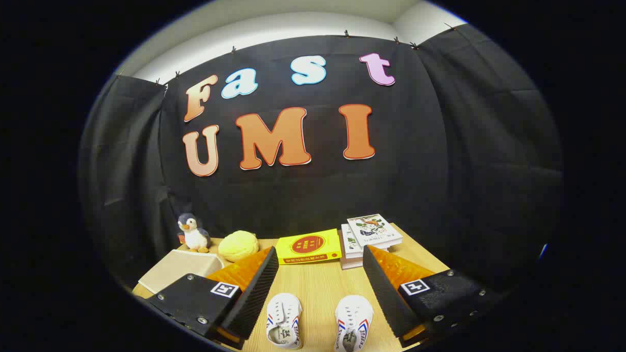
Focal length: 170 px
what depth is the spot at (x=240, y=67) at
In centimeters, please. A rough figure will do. About 74 centimeters.
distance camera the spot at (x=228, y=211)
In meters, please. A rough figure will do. About 0.84 meters.
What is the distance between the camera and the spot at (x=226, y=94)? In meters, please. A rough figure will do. About 0.76 meters.
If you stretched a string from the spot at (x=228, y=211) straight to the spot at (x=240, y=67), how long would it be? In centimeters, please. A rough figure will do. About 99 centimeters.
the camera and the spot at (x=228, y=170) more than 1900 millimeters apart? No.
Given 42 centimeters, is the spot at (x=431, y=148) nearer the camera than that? No.
